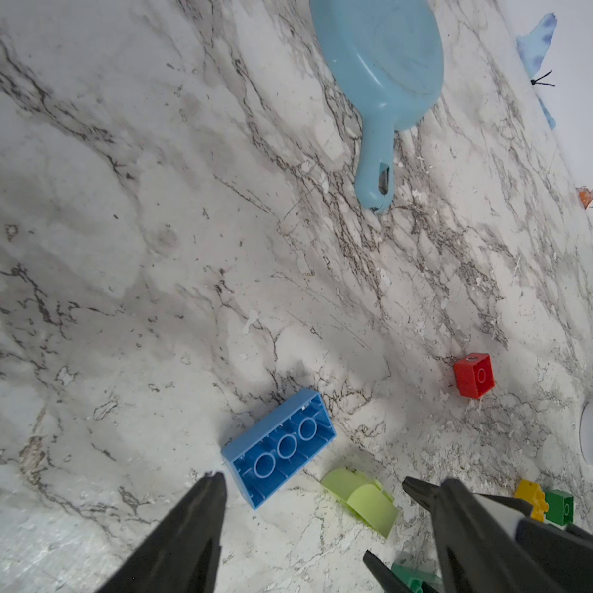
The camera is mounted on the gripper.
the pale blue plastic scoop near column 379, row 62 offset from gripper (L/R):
right 4.0 cm
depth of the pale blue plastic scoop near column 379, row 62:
25.1 cm
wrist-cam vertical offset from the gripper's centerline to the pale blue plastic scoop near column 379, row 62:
up 12.6 cm
